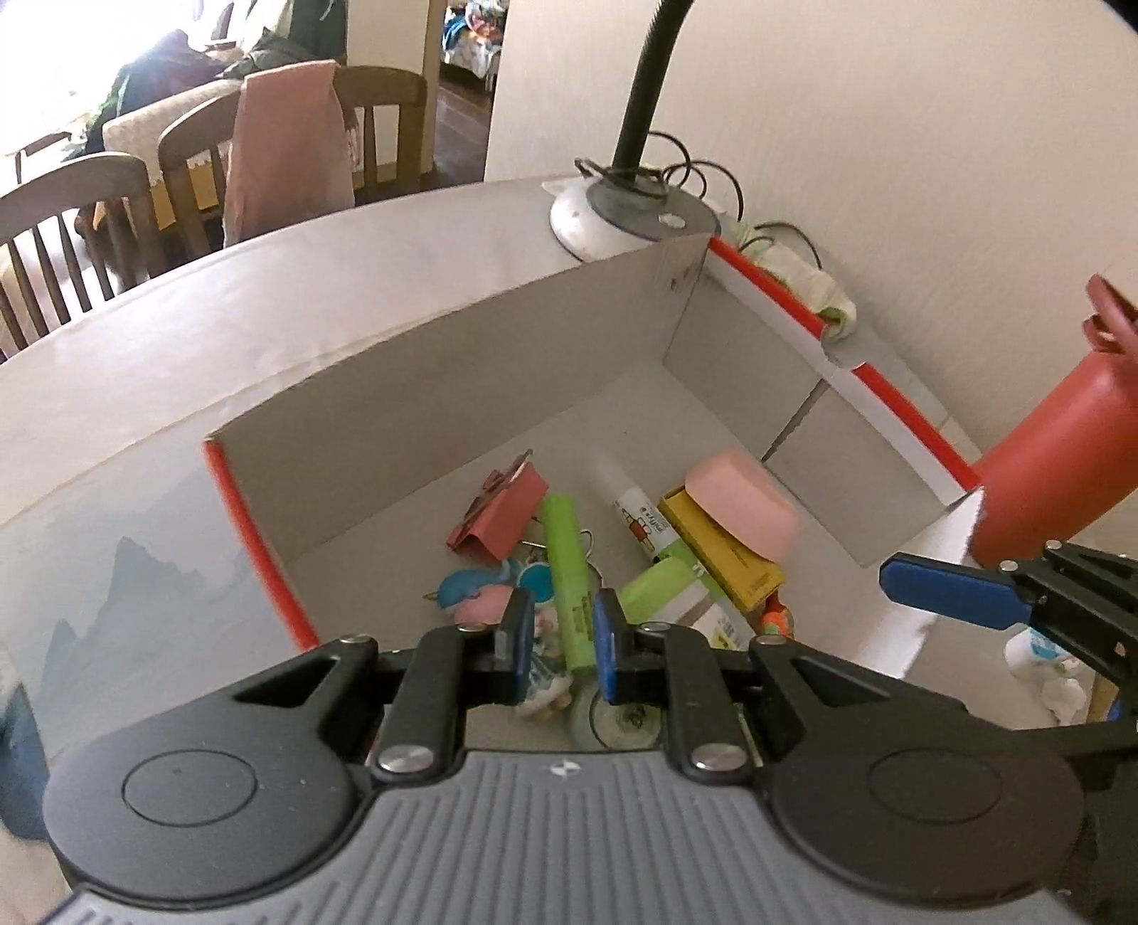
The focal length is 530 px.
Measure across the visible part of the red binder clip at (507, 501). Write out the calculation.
Physical size ≈ 5.5 cm
Endpoints: (472, 557), (532, 464)
Size in pixels = √((532 − 472)² + (557 − 464)²) = 111 px
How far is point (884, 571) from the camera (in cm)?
15.4
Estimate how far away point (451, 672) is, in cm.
8.5
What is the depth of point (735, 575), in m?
0.240
